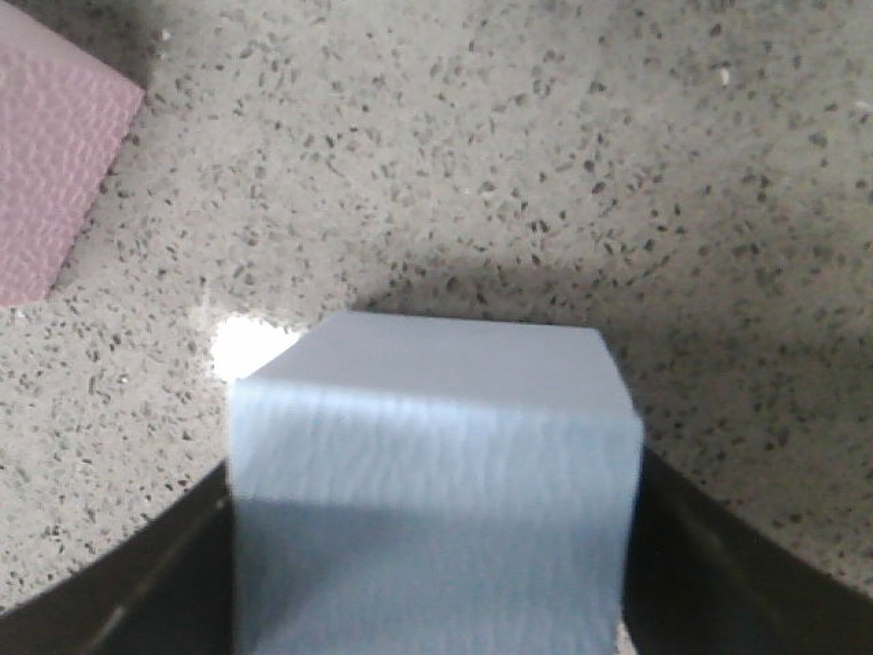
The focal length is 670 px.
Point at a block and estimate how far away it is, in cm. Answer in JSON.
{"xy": [430, 466], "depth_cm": 9.7}
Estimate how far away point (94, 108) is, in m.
0.146
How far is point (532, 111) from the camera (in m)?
0.148
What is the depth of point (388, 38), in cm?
15.1
